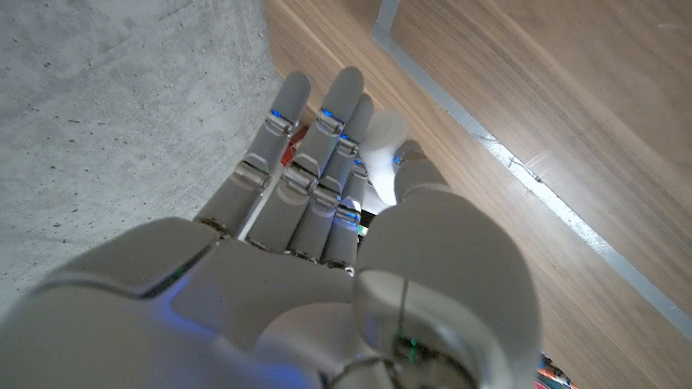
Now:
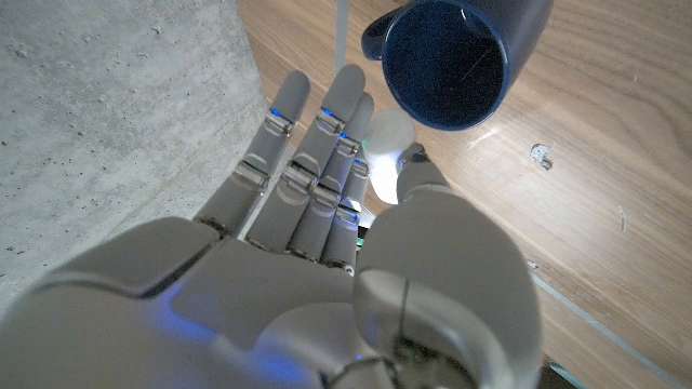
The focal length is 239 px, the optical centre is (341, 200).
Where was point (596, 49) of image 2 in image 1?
out of view
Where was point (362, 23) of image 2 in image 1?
out of view
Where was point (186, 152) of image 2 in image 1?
[100, 34]
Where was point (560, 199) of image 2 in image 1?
out of view
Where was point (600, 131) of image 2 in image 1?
out of view
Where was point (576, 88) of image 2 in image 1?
out of view
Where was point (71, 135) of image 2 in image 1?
out of view
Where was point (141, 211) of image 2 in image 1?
out of view
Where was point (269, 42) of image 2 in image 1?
out of view
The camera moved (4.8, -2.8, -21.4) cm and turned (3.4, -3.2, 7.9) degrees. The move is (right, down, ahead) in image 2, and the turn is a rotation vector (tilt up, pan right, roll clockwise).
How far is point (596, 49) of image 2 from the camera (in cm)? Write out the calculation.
Match in image 1: out of view, so can't triangulate
Depth ~ 17.3 cm
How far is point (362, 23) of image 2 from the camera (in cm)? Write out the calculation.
Match in image 1: out of view, so can't triangulate
Depth ~ 28.1 cm
